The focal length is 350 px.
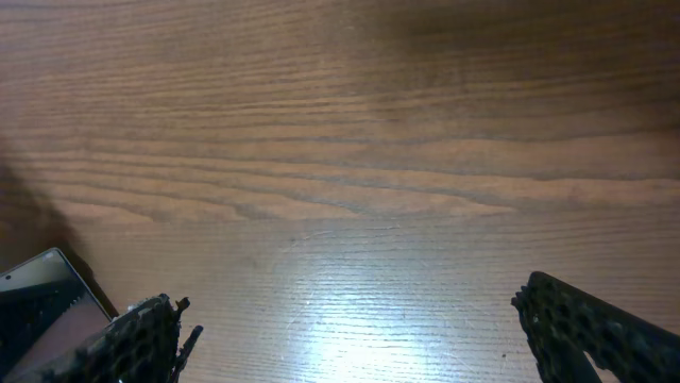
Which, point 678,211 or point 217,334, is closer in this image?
point 678,211

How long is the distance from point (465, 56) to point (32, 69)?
383 mm

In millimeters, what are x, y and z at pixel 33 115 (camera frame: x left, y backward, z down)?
(285, -320, -70)

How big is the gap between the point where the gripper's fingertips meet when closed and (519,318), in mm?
47

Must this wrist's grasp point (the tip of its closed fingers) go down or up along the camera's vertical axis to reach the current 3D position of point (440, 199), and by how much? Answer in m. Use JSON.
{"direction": "up", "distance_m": 0.028}

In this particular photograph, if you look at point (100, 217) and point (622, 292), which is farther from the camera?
point (100, 217)

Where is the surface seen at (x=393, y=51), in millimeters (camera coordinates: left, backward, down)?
(-41, -248, -100)

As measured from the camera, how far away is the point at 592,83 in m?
0.222

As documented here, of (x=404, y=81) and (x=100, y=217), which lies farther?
(x=100, y=217)

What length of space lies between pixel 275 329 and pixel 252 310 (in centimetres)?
2.4

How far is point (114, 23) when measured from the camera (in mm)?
298

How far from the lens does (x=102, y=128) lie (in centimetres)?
30.4

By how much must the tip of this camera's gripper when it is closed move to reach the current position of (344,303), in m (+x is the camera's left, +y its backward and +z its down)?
(-0.006, -0.167, 0.051)

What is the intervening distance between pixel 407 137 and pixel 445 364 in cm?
16.5

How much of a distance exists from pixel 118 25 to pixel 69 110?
9.0 cm

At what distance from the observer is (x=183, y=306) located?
29.3cm

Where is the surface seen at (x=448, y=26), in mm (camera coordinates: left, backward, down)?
(-78, -239, -114)

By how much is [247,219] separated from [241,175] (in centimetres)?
3.6

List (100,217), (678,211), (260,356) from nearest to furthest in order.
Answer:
(678,211), (260,356), (100,217)

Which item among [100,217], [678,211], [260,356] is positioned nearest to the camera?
[678,211]

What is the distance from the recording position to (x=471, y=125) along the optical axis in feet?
0.782

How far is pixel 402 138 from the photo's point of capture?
24.9cm

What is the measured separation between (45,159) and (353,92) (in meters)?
0.295

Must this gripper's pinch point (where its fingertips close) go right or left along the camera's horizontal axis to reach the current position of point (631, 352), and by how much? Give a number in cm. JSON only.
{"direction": "right", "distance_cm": 5.3}

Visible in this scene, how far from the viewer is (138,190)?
298mm

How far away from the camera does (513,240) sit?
9.24 inches

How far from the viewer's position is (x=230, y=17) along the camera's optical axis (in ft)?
0.900
